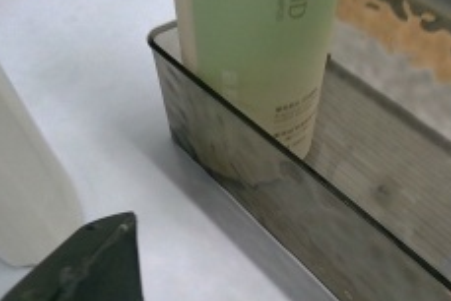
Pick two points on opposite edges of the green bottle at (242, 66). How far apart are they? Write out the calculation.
True size: about 7.0 cm
Endpoints: (184, 66), (323, 66)
Size in the image = 323 - 184 = 139 px
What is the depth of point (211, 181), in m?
0.271
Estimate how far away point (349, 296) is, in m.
0.215
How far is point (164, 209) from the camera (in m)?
0.259
